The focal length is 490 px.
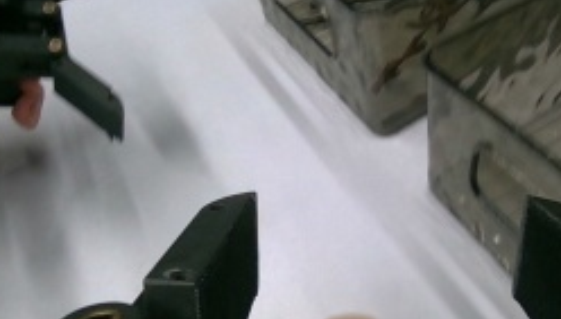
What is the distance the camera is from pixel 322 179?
0.252 meters

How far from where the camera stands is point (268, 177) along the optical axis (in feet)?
0.859

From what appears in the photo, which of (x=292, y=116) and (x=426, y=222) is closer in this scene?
(x=426, y=222)

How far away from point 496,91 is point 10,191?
0.274 metres

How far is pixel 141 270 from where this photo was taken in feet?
0.799

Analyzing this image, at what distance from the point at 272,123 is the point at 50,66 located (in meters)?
0.113

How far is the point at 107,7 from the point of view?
420mm

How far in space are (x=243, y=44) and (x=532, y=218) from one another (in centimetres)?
28.2

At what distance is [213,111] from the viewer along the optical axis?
307mm

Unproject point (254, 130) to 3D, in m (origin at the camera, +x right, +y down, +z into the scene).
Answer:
(-0.014, -0.016, 0.288)

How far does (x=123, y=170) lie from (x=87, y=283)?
71 millimetres

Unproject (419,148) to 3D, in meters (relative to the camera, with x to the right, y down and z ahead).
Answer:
(0.072, -0.006, 0.249)

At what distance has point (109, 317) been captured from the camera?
68 millimetres

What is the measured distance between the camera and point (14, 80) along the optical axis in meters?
0.253

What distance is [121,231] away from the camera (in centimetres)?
26.3

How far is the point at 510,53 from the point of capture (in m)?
0.202

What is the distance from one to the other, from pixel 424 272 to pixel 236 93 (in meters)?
0.166

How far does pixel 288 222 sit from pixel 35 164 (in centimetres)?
17.1

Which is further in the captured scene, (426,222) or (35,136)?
(35,136)

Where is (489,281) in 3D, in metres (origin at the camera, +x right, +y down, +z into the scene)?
(0.087, 0.051, 0.193)

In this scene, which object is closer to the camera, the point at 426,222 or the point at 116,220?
the point at 426,222

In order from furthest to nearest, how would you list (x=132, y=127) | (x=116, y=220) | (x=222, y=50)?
(x=222, y=50), (x=132, y=127), (x=116, y=220)

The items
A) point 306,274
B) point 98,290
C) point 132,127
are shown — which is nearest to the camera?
point 306,274
